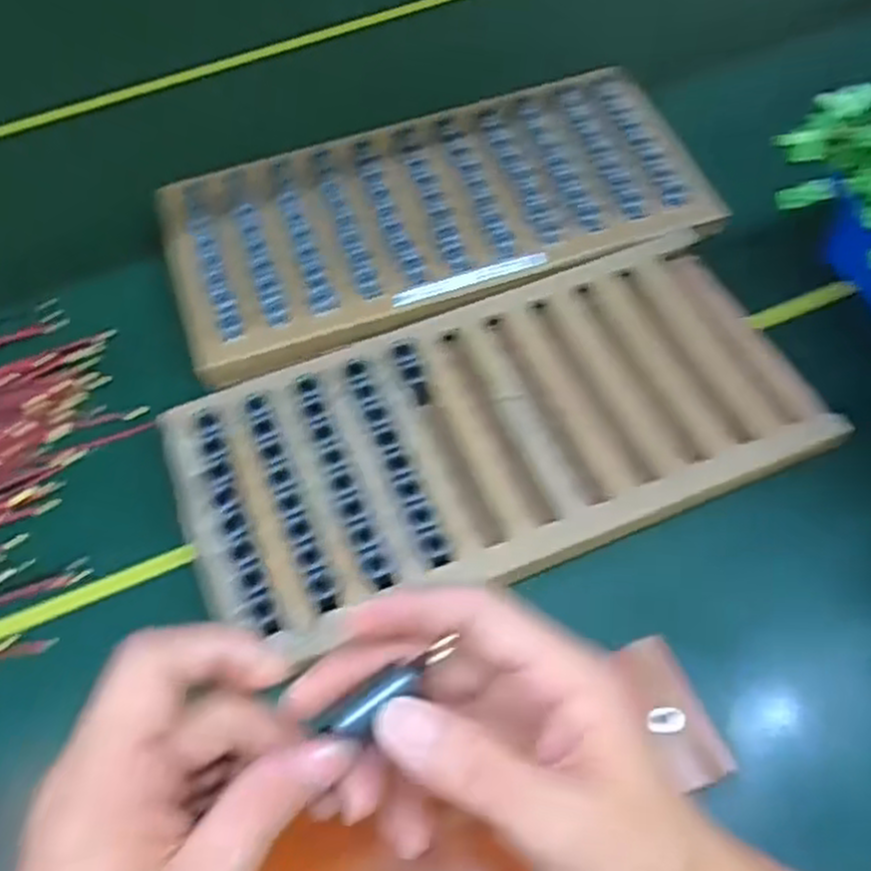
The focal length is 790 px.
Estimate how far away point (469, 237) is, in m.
0.55
